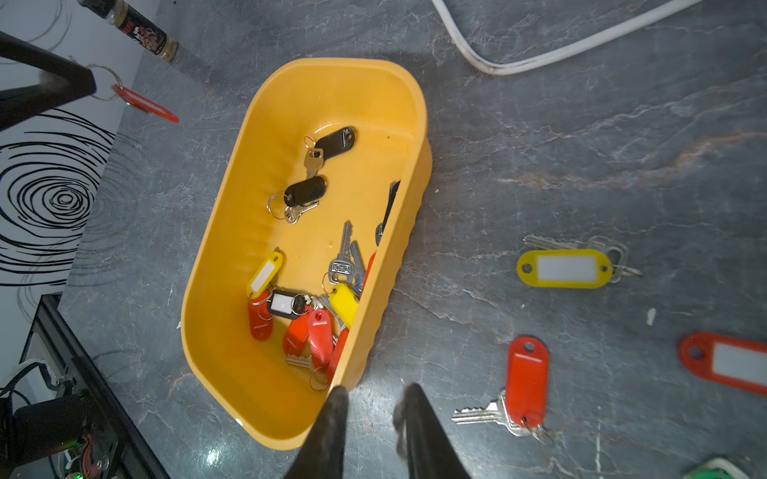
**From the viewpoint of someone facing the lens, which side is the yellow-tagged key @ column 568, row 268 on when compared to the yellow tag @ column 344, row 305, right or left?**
Left

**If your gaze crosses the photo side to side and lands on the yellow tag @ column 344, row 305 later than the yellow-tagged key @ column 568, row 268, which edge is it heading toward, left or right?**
Left

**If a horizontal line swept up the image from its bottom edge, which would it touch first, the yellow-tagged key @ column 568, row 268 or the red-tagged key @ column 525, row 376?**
The red-tagged key

